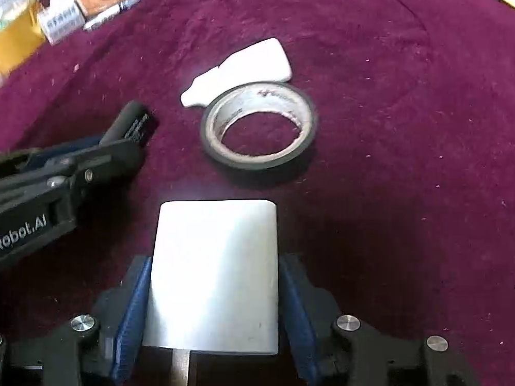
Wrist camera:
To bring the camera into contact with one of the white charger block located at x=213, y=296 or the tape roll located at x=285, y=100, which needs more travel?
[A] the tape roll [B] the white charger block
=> [A]
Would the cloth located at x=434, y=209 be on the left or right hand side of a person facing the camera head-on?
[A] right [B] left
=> [B]
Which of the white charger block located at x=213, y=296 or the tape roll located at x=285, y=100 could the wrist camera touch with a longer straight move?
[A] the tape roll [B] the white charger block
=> [A]
